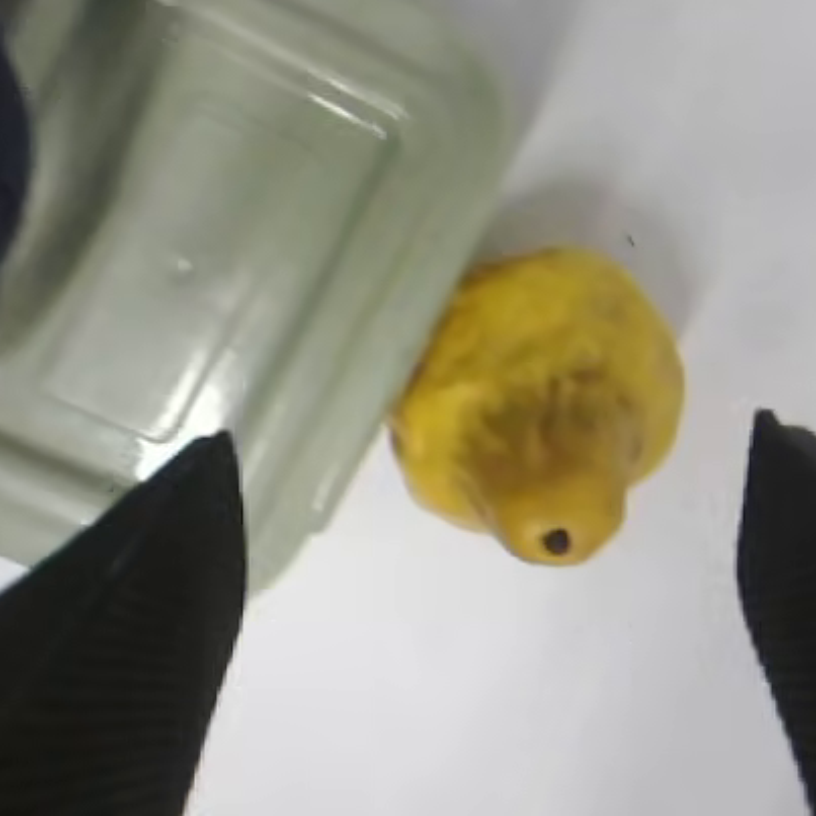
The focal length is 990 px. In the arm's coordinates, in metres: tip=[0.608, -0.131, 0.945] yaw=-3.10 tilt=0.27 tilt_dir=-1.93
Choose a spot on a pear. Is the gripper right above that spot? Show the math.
Pear: at (543, 397)
Where the gripper would land: (439, 331)
Offset right in the picture ≈ 0.020 m
Offset up in the picture ≈ -0.013 m
Picture right, in the arm's axes = (cos(yaw), sin(yaw)) = (cos(-3.10), sin(-3.10)) = (-0.999, -0.042)
Picture up, in the arm's axes = (-sin(yaw), cos(yaw)) = (0.042, -0.999)
Move = offset right · picture right + offset up · picture up = 0.020 · (-0.999, -0.042) + (-0.013) · (0.042, -0.999) = (-0.021, 0.012) m
Target = tip + move = (0.608, -0.131) + (-0.021, 0.012) = (0.587, -0.119) m
Distance to move = √((-0.021)² + 0.012²) = 0.024 m
Lined up (within 0.02 m)? 0.024 ≥ 0.02, so no
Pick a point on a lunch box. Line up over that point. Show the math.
Lunch box: at (219, 290)
Where the gripper would land: (439, 331)
Offset right in the picture ≈ -0.046 m
Offset up in the picture ≈ 0.011 m
Picture right, in the arm's axes = (cos(yaw), sin(yaw)) = (cos(-3.10), sin(-3.10)) = (-0.999, -0.042)
Picture up, in the arm's axes = (-sin(yaw), cos(yaw)) = (0.042, -0.999)
Move = offset right · picture right + offset up · picture up = -0.046 · (-0.999, -0.042) + 0.011 · (0.042, -0.999) = (0.046, -0.009) m
Target = tip + move = (0.608, -0.131) + (0.046, -0.009) = (0.654, -0.140) m
Distance to move = √(0.046² + (-0.009)²) = 0.047 m
Lined up to begin with (within 0.02 m)? 0.047 ≥ 0.02, so no
